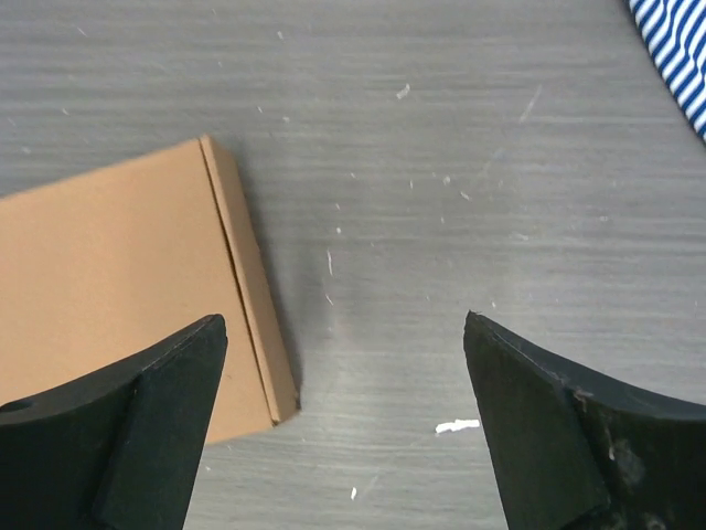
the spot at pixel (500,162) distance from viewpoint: 31cm
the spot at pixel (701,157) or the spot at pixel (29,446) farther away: the spot at pixel (701,157)
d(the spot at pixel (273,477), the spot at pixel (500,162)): 29cm
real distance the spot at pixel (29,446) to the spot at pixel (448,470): 31cm
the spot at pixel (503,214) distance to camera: 31cm
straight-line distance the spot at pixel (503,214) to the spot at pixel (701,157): 14cm
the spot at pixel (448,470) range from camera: 32cm
